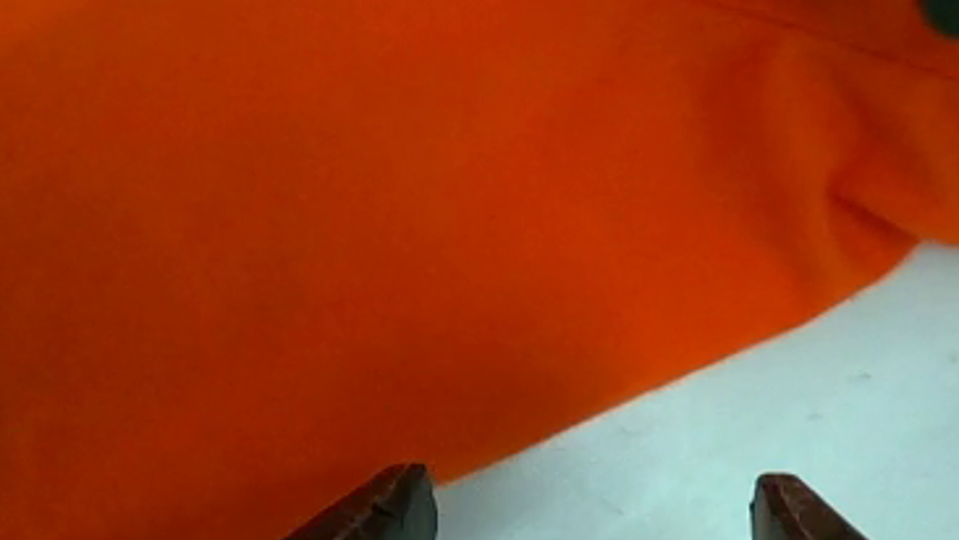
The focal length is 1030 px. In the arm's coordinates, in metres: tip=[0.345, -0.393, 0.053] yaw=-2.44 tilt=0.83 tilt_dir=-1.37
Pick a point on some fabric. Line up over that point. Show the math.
Fabric: pixel (310, 114)
Spot straight below the gripper: (504, 443)
Error right in the picture ≈ -0.031 m
Error up in the picture ≈ 0.055 m
Picture right, in the arm's axes = (cos(yaw), sin(yaw)) = (cos(-2.44), sin(-2.44)) = (-0.764, -0.645)
Picture up, in the arm's axes = (-sin(yaw), cos(yaw)) = (0.645, -0.764)
Move = error right × picture right + error up × picture up = -0.031 × (-0.764, -0.645) + 0.055 × (0.645, -0.764) = (0.059, -0.022) m
New position = tip + move = (0.345, -0.393) + (0.059, -0.022) = (0.404, -0.415) m
Distance to move = √(0.059² + (-0.022)²) = 0.063 m
Lined up before moving (within 0.02 m)? 0.063 ≥ 0.02, so no
